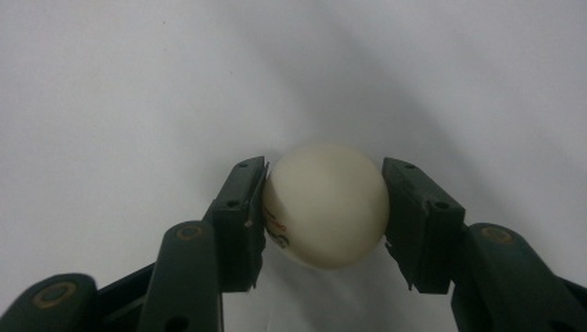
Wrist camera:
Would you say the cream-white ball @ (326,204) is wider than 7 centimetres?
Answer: No.
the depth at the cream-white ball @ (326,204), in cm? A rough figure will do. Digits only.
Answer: 7
